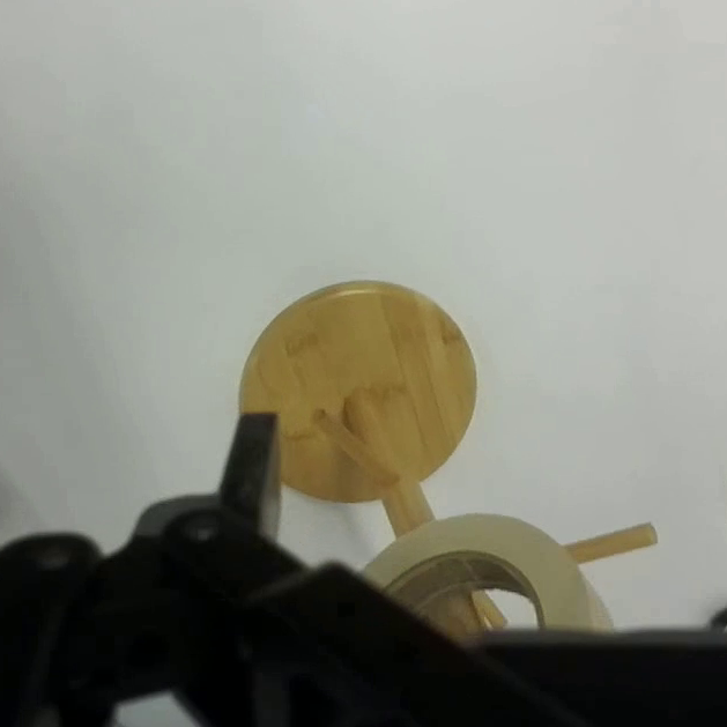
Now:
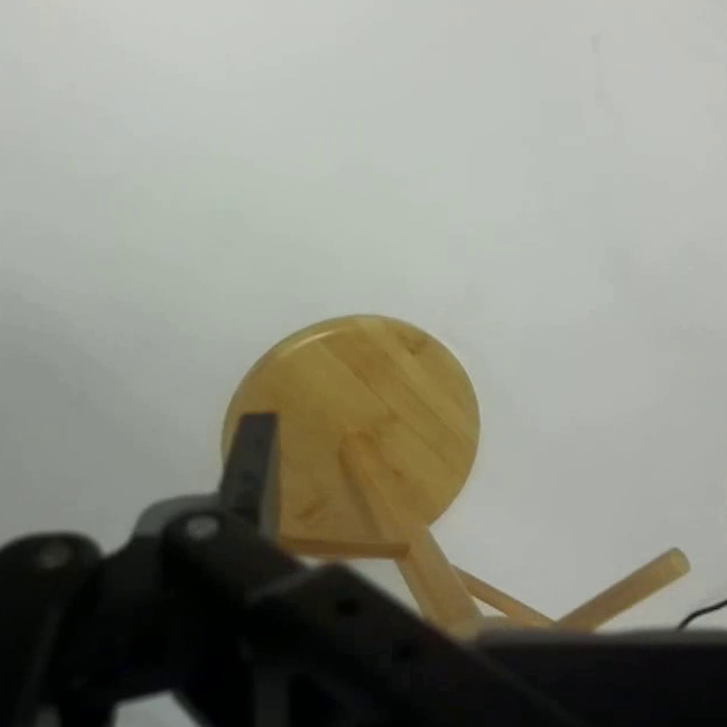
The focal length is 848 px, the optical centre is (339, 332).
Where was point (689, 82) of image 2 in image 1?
out of view
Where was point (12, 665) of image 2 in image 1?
on the gripper
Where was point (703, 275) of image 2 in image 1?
[693, 390]
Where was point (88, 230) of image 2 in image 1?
[242, 115]
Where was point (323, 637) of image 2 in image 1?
on the gripper
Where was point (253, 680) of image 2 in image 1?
on the gripper
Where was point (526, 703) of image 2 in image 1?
on the gripper
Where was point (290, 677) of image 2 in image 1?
on the gripper
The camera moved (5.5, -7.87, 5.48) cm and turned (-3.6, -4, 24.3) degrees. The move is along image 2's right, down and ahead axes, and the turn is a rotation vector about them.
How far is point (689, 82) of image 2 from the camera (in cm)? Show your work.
Same point in image 1: out of view, so can't triangulate
Depth by eye ≈ 50.8 cm
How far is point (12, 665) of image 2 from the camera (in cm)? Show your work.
Same point in image 1: it moves with the camera, so can't triangulate
Depth by eye ≈ 8.9 cm
